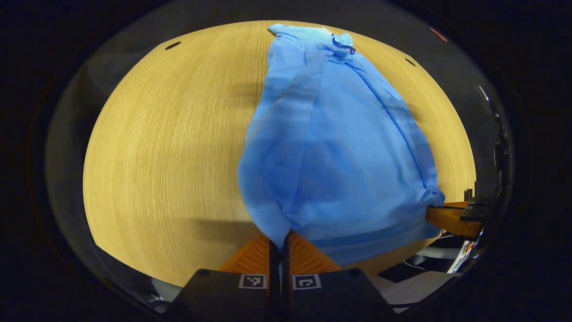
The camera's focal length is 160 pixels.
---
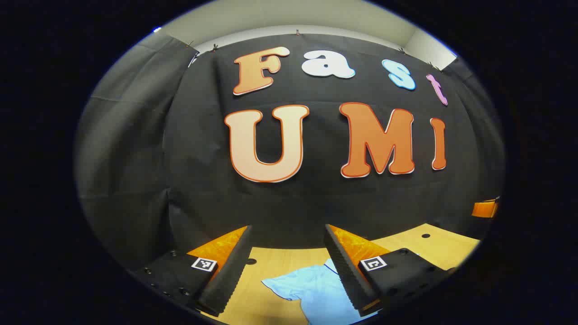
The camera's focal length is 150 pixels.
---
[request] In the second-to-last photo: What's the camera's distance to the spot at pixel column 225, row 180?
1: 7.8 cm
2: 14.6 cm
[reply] 2
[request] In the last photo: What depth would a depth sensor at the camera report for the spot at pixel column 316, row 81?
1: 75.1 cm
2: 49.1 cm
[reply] 2
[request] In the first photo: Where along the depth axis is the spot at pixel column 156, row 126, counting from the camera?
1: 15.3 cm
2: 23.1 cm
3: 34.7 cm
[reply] 1
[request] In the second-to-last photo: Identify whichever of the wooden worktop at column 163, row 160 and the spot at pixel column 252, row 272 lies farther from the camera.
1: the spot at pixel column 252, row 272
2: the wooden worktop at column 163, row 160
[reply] 2
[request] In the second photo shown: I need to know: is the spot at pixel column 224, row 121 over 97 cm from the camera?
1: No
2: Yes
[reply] 1
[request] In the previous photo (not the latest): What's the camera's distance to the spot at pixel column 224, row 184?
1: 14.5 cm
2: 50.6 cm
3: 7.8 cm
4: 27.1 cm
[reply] 1
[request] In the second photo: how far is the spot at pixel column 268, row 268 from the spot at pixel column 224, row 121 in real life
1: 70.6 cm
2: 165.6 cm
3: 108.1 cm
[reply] 1
